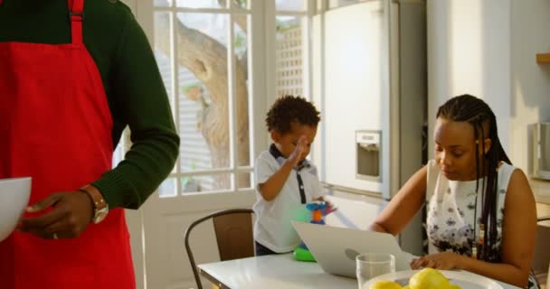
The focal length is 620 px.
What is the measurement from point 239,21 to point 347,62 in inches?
27.6

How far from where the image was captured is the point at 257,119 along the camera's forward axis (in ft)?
12.3

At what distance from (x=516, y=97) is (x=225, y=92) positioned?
1.67 meters

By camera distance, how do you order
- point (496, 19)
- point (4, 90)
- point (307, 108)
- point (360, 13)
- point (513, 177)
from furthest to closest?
point (360, 13)
point (496, 19)
point (307, 108)
point (513, 177)
point (4, 90)

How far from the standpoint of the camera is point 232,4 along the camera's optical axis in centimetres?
368

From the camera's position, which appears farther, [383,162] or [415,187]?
[383,162]

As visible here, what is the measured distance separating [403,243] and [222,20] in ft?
5.43

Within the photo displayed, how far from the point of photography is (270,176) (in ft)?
7.41

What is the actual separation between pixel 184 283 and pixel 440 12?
2070mm

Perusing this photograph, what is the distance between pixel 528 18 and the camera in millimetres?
2840

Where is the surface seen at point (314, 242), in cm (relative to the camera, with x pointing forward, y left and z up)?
(159, -10, -25)

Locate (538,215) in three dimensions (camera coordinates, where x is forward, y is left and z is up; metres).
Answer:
(2.63, -1.12, -0.30)

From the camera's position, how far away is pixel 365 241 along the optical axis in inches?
58.3

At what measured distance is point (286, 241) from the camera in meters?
2.18

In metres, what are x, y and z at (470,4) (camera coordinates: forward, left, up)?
(3.02, -0.96, 0.68)

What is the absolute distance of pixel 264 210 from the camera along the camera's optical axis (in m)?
2.27

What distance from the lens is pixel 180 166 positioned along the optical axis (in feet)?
11.8

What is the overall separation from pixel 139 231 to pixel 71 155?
2550mm

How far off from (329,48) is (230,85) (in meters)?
0.65

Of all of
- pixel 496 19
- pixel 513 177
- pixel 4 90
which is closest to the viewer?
pixel 4 90

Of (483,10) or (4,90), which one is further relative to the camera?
(483,10)

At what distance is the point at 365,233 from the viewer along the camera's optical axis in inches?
57.4

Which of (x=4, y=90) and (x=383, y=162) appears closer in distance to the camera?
(x=4, y=90)
